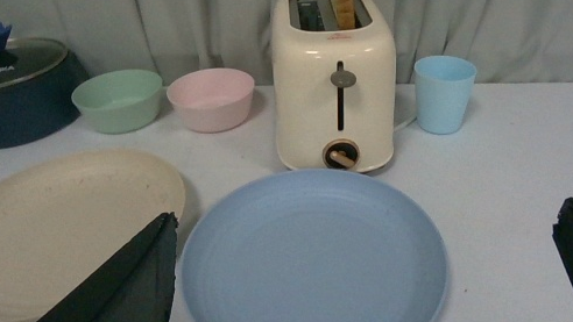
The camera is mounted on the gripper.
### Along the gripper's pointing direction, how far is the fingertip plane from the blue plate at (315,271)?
206 millimeters from the fingertips.

